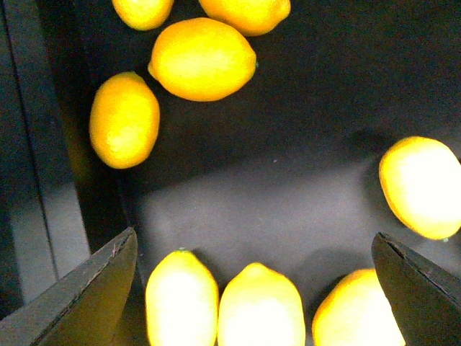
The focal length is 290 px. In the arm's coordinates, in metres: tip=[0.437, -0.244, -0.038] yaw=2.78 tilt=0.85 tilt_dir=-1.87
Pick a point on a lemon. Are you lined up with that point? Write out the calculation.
Lemon: at (260, 305)
Spot straight below the gripper: (250, 259)
Error right in the picture ≈ 0.006 m
Error up in the picture ≈ -0.032 m
Picture right, in the arm's axes = (cos(yaw), sin(yaw)) = (cos(2.78), sin(2.78)) = (-0.935, 0.354)
Picture up, in the arm's axes = (-sin(yaw), cos(yaw)) = (-0.354, -0.935)
Move = error right · picture right + error up · picture up = 0.006 · (-0.935, 0.354) + (-0.032) · (-0.354, -0.935) = (0.006, 0.032) m
New position = tip + move = (0.437, -0.244) + (0.006, 0.032) = (0.443, -0.212) m
Length of the move = √(0.006² + 0.032²) = 0.033 m
Lined up (within 0.02 m)? 0.033 ≥ 0.02, so no
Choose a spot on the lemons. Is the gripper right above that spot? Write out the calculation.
Lemons: at (202, 59)
Spot straight below the gripper: (250, 259)
Error right in the picture ≈ -0.037 m
Error up in the picture ≈ 0.145 m
Picture right, in the arm's axes = (cos(yaw), sin(yaw)) = (cos(2.78), sin(2.78)) = (-0.935, 0.354)
Picture up, in the arm's axes = (-sin(yaw), cos(yaw)) = (-0.354, -0.935)
Move = error right · picture right + error up · picture up = -0.037 · (-0.935, 0.354) + 0.145 · (-0.354, -0.935) = (-0.017, -0.149) m
New position = tip + move = (0.437, -0.244) + (-0.017, -0.149) = (0.420, -0.393) m
Length of the move = √((-0.017)² + (-0.149)²) = 0.150 m
Lined up (within 0.02 m)? 0.150 ≥ 0.02, so no
